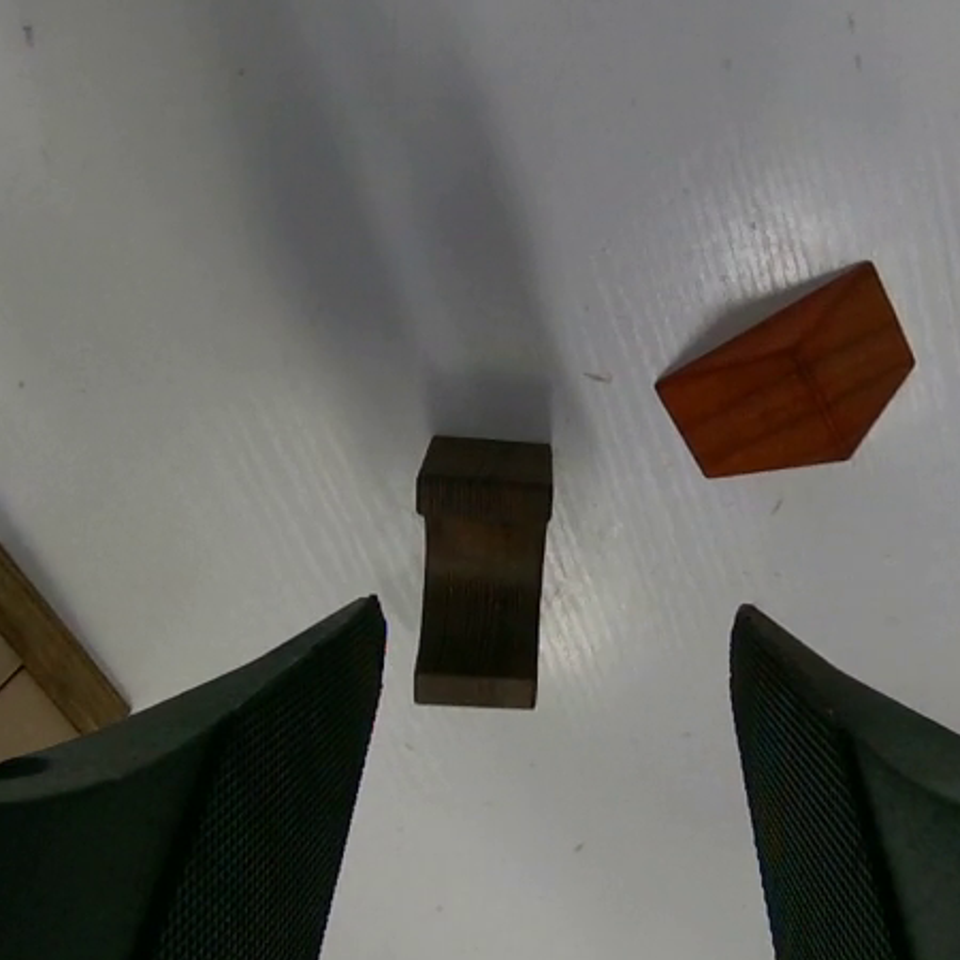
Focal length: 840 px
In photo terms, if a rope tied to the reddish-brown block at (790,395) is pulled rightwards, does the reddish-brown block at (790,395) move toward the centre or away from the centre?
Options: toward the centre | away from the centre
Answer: away from the centre
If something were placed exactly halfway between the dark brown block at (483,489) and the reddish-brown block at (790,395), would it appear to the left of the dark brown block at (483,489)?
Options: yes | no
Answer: no
